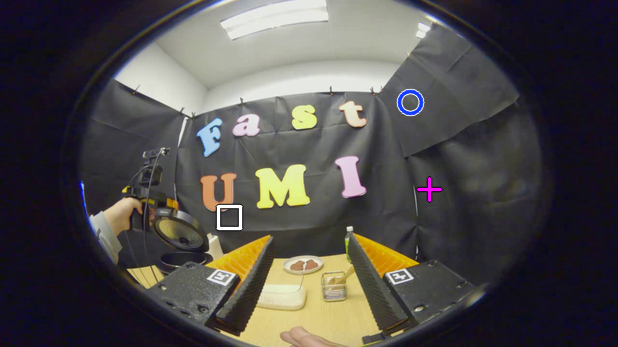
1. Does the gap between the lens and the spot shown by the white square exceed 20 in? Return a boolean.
true
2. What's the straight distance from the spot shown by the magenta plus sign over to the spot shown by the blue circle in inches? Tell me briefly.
Around 27.8 in.
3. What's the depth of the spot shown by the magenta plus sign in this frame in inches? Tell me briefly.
It's about 30.2 in away.
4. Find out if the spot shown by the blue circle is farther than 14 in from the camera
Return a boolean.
true
